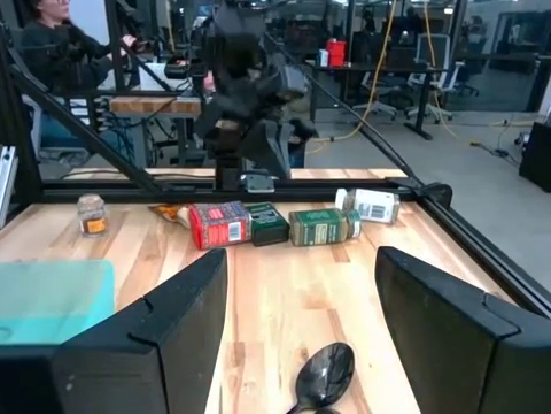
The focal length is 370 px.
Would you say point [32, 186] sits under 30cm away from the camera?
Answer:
no
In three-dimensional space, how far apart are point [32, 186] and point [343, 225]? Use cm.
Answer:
55.6cm
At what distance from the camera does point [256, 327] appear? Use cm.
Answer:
41.8cm
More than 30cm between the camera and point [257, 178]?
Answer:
yes
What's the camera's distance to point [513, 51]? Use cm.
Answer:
429.7cm
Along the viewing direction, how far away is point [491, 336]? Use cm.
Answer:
6.0cm
